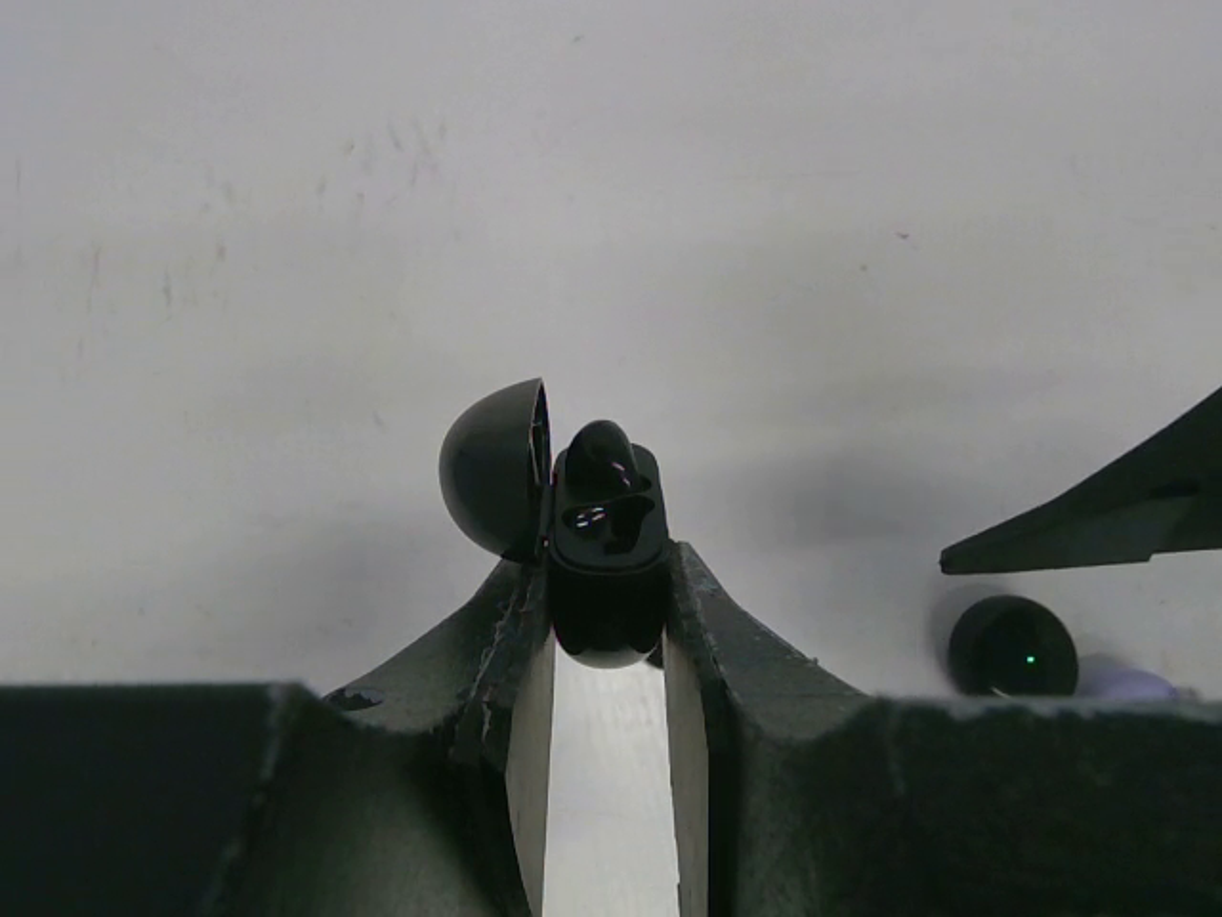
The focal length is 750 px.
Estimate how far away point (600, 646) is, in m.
0.13
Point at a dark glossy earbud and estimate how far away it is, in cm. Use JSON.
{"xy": [1012, 648], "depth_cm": 28.2}
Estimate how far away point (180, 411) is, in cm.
27.8
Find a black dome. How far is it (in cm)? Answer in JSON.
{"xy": [499, 447], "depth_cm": 12.1}
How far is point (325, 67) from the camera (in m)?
0.32
